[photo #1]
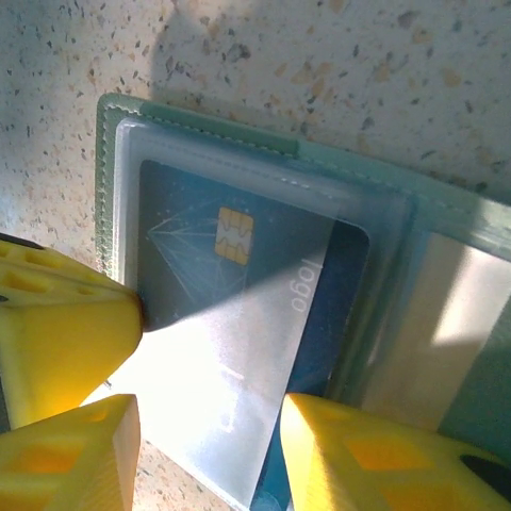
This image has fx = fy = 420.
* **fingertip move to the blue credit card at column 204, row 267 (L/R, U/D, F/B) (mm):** 2 left; 27 up; 20 forward
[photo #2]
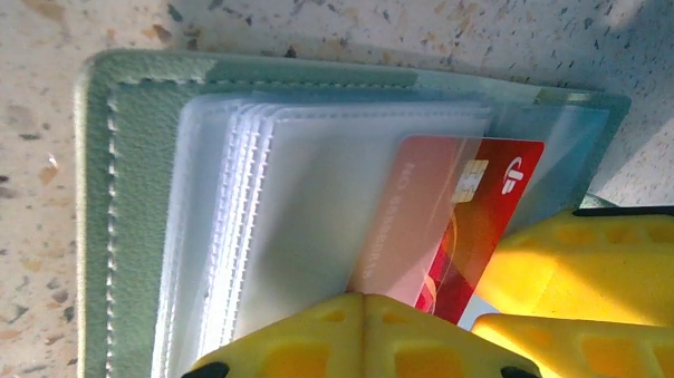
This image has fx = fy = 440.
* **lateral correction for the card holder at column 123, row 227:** left
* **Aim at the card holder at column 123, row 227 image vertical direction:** up
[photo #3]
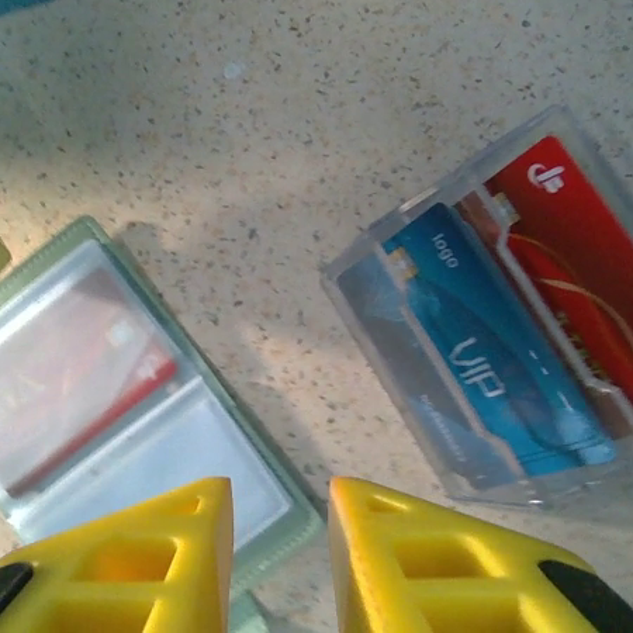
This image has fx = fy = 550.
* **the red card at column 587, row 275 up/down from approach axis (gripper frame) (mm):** 8 up
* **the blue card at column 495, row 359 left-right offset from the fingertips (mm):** 70 right
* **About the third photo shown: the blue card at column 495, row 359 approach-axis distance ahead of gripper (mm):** 82
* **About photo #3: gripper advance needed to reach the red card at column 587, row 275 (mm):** 81
